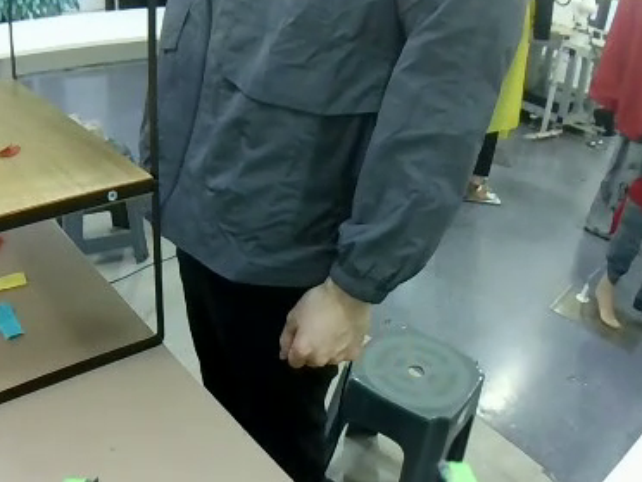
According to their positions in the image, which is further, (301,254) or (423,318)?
(423,318)

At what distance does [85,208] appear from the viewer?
0.432 m

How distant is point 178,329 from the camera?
1968 mm

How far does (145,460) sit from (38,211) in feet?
0.650

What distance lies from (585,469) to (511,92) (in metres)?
1.979

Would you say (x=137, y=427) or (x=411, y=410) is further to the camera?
(x=411, y=410)

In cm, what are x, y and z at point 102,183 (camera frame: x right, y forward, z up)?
(-16.2, 44.4, 4.5)

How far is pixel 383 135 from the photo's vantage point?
1.788 feet

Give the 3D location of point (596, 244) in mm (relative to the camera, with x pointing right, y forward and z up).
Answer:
(1426, 3008, 9)

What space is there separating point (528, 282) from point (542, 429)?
2.947 feet

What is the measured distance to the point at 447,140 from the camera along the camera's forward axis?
52.9cm

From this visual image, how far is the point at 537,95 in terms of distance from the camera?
5.077m

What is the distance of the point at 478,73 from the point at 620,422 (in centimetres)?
173.4

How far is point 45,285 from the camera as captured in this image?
0.597 metres

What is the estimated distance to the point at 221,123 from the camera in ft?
2.110

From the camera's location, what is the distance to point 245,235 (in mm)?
674

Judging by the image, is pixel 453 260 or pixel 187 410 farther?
pixel 453 260

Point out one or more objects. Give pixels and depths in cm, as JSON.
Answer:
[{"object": "dark stool", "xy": [406, 386], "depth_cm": 122.8}]
